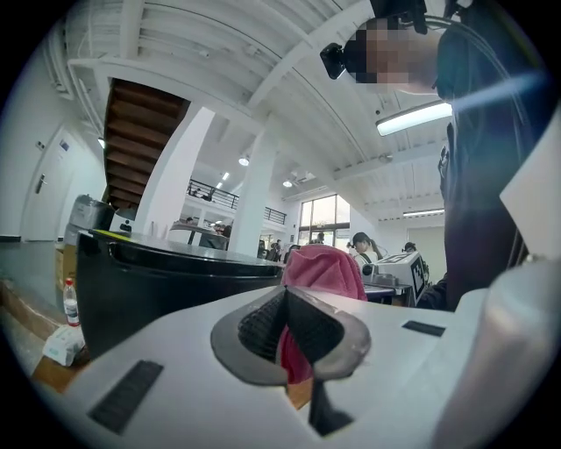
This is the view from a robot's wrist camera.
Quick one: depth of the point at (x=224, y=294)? 19.5cm
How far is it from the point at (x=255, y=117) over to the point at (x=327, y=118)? 90.2cm
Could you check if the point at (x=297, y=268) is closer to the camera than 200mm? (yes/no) yes
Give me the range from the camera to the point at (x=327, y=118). 140.7cm
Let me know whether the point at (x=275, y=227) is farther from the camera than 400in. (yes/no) no
